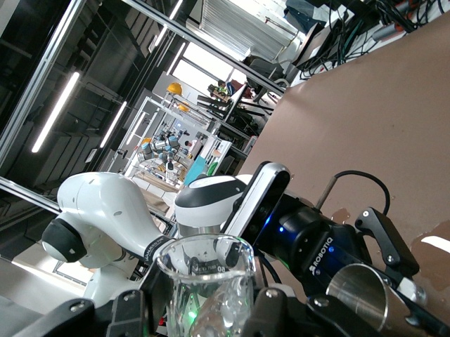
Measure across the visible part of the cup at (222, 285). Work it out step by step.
Physical size ≈ 3.8 cm
Endpoints: (173, 285), (252, 285)
Size in the image = 252 − 173 = 79 px
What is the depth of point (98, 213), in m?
0.49
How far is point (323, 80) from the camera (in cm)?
104.8
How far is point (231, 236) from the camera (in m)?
0.16
